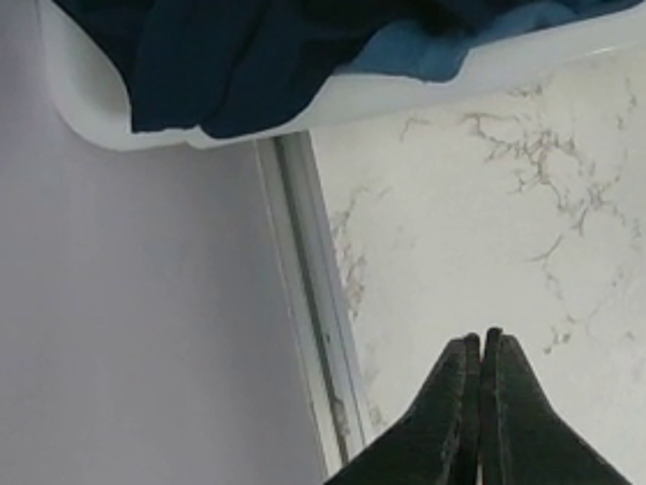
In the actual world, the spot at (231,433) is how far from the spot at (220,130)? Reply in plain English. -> A straight line from the spot at (231,433) to the spot at (220,130) would be 6.4in long.
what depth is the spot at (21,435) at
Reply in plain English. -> Relative to the camera, the spot at (21,435) sits at a depth of 12.7in.
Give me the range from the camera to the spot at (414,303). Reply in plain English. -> Along the camera's viewing axis, the spot at (414,303) is 16.5in out.
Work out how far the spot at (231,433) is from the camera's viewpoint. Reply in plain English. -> The spot at (231,433) sits 16.7in from the camera.
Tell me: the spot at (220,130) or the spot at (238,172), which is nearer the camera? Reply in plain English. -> Comparing the spot at (220,130) and the spot at (238,172), the smaller distance from the camera belongs to the spot at (220,130).
